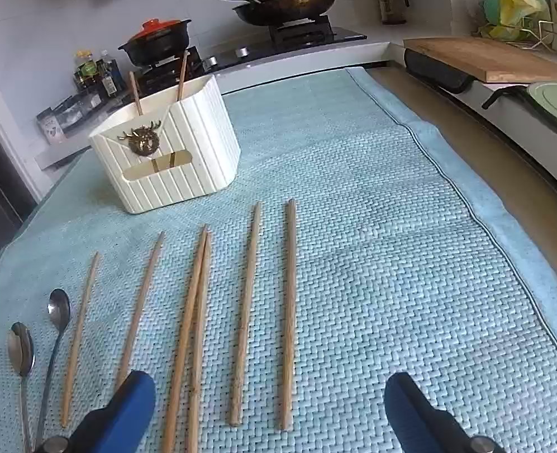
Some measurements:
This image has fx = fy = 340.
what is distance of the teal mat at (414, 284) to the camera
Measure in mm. 242 millimeters
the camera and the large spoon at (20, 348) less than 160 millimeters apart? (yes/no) no
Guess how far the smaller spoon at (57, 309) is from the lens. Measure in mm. 304 millimeters
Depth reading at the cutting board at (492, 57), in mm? 433 millimeters
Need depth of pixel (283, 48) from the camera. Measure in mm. 892 millimeters
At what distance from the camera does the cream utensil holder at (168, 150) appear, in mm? 388 millimeters
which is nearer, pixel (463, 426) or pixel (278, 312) pixel (463, 426)
